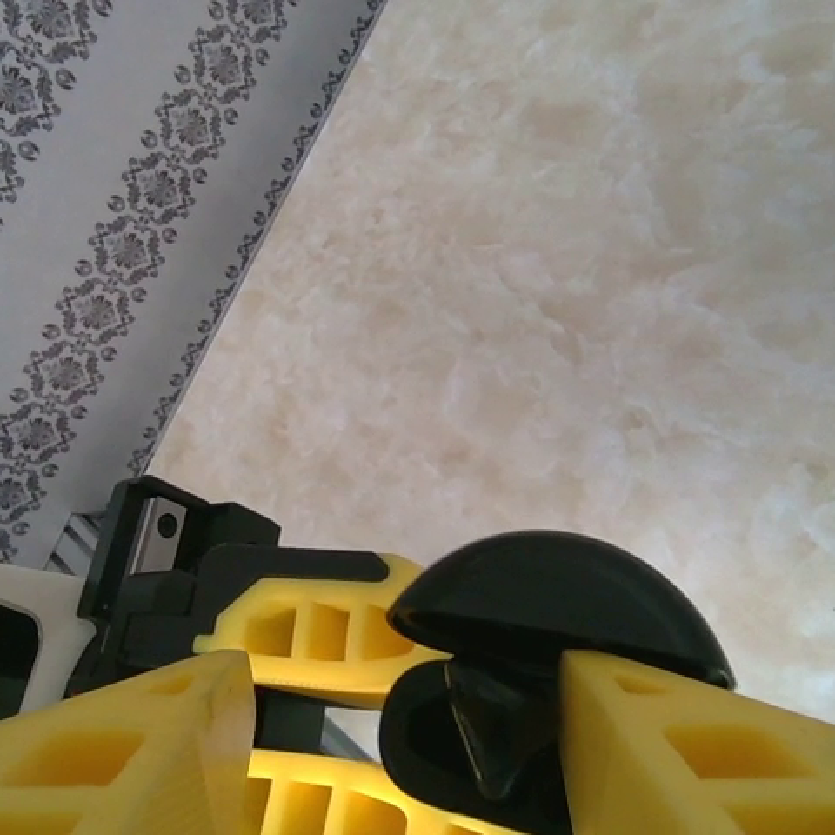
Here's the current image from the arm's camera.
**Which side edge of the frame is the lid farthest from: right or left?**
Left.

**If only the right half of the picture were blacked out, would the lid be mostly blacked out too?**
Yes.

